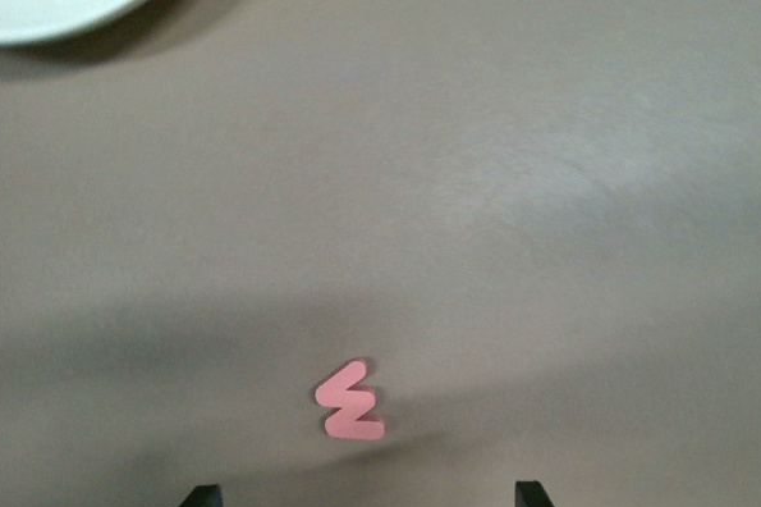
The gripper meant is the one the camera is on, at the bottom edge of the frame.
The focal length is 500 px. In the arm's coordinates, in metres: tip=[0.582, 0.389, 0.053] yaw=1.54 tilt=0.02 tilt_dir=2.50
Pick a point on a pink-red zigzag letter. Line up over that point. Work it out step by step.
Pink-red zigzag letter: pixel (351, 402)
Where the gripper would land: (375, 435)
Offset right in the image ≈ -0.010 m
Offset up in the image ≈ 0.015 m
Image right, in the arm's axes = (cos(yaw), sin(yaw)) = (cos(1.54), sin(1.54)) = (0.031, 1.000)
Image up, in the arm's axes = (-sin(yaw), cos(yaw)) = (-1.000, 0.031)
Move = offset right · image right + offset up · image up = -0.010 · (0.031, 1.000) + 0.015 · (-1.000, 0.031) = (-0.015, -0.010) m
Target = tip + move = (0.582, 0.389) + (-0.015, -0.010) = (0.567, 0.379) m
Distance to move = √((-0.015)² + (-0.010)²) = 0.018 m
Lined up before the move (within 0.02 m)? 0.018 < 0.02, so yes
